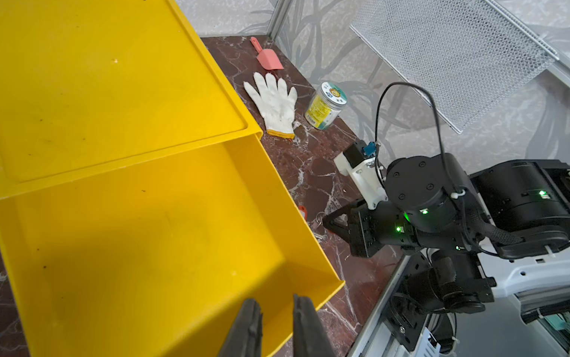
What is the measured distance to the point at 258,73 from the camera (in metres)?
0.672

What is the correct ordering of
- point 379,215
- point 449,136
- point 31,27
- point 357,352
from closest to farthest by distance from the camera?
point 31,27 → point 379,215 → point 357,352 → point 449,136

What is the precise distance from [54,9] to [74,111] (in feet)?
0.358

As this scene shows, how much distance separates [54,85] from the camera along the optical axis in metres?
0.168

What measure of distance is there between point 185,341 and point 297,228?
0.403 ft

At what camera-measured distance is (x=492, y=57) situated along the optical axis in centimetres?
53.8

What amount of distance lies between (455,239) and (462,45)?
0.483 m

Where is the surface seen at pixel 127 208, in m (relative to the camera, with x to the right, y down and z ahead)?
(-0.134, 0.023, 0.208)

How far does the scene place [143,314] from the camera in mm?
187

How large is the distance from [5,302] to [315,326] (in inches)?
14.37

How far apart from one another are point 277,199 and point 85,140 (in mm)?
158

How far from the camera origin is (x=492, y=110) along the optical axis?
1.930ft

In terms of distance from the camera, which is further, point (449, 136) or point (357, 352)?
point (449, 136)

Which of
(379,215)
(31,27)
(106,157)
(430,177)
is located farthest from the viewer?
(379,215)

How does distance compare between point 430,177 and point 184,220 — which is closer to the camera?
point 184,220

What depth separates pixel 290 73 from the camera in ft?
2.483

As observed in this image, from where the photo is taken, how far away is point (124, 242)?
0.199 metres

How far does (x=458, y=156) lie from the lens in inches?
26.12

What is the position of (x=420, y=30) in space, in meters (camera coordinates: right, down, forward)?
(0.326, -0.334, 0.604)

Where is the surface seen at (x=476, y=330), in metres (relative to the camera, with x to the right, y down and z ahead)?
(0.397, 0.294, 0.549)

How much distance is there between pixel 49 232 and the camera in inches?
6.91

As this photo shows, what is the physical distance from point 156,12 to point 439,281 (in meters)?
0.551

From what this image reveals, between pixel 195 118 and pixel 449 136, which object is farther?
pixel 449 136
